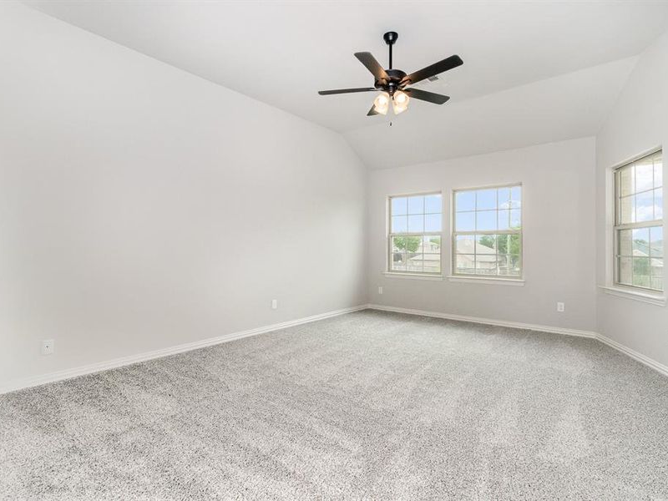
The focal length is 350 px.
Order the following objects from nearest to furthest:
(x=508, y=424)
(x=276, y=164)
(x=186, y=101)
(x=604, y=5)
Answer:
(x=508, y=424), (x=604, y=5), (x=186, y=101), (x=276, y=164)

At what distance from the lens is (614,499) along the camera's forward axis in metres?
1.51

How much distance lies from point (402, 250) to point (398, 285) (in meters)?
0.64

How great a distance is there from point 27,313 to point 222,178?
7.31ft

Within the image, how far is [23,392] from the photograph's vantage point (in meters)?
2.71

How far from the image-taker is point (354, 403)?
2492 mm

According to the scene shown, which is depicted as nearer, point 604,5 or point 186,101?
point 604,5

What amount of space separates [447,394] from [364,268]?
3866 millimetres

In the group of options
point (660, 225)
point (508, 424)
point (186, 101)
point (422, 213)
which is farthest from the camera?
point (422, 213)

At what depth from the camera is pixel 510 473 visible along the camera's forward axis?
1.70 meters

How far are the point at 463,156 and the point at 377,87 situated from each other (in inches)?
113

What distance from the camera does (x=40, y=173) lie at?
9.42ft

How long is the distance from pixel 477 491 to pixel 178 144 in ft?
12.8

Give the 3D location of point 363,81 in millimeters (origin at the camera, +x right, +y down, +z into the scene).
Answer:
(334, -1894, 3885)

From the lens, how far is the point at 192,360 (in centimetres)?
349

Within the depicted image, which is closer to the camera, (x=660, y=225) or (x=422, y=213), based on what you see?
(x=660, y=225)

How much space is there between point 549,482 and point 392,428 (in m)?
0.83

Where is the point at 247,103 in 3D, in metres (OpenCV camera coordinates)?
(-1.10, -1.87, 4.44)

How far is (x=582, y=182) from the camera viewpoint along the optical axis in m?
4.43

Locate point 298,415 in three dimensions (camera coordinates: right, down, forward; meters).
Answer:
(-0.23, 1.10, 2.32)

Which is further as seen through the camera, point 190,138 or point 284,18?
point 190,138

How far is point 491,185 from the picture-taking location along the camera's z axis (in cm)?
519

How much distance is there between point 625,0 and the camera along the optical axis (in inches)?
101
